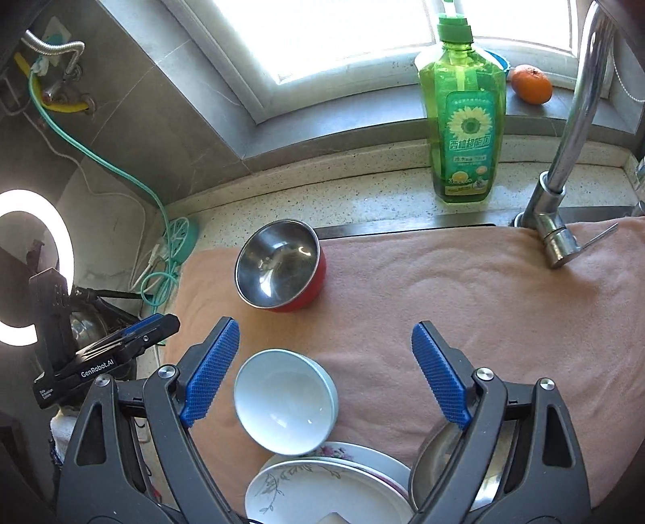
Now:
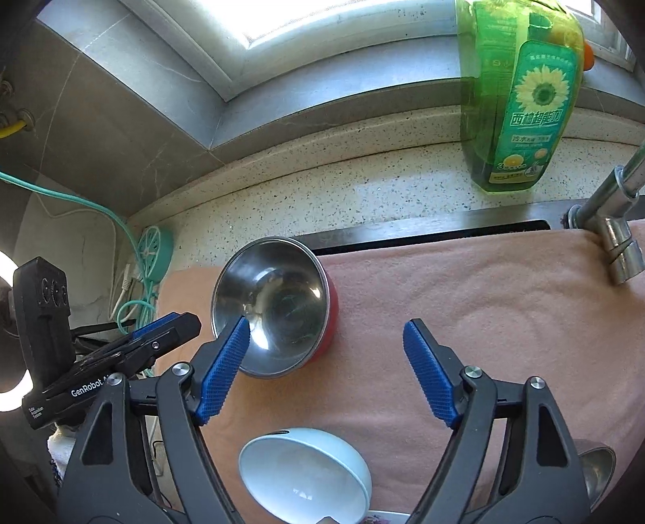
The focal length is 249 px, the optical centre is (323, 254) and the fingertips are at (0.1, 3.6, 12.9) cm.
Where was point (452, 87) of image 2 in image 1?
[422, 125]
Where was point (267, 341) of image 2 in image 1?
[271, 293]
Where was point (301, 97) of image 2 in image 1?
[315, 127]
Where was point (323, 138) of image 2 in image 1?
[328, 159]
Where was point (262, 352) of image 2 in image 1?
[266, 298]
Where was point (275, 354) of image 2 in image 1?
[276, 300]
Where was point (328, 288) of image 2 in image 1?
[319, 253]
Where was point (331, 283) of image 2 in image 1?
[322, 253]
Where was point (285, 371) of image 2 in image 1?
[280, 306]
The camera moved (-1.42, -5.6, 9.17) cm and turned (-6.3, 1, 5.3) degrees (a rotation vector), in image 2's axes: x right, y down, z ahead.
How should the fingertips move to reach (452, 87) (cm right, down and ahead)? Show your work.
Match in image 1: (422, 125)
Lens distortion: too large to triangulate
Estimated depth ≈ 18.6 cm
Right of the camera ≈ 13.2 cm
Down from the camera ≈ -17.1 cm
From the fingertips = (right, down, depth) − fingertips = (13.2, -17.1, 18.6) − (0.1, 3.6, 12.9) = (13.1, -20.7, 5.7) cm
If I closed now, would that point be between the fingertips? no
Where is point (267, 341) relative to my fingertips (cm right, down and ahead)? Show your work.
Match in image 1: (271, 293)
Lens distortion: small
With the camera's turn undone = (271, 293) rotated by (6.3, -1, -5.3) degrees = (270, 270)
Shift in y = 270 − 341 = -71 px
Pixels from centre = 270 − 254 = 16 px
Depth = (focal length × move down − pixels from centre × move ahead) / shift = (249 × (-5.6) − 16 × 9.17) / (-71) = (-1394.4 − 146.72) / (-71) = -1541.12 / (-71) = 21.7 cm
Right of the camera ≈ -5.2 cm
Down from the camera ≈ 8.1 cm
From the fingertips = (right, down, depth) − fingertips = (-5.2, 8.1, 21.7) − (0.1, 3.6, 12.9) = (-5.3, 4.5, 8.8) cm
If I closed now, would that point be between the fingertips? no
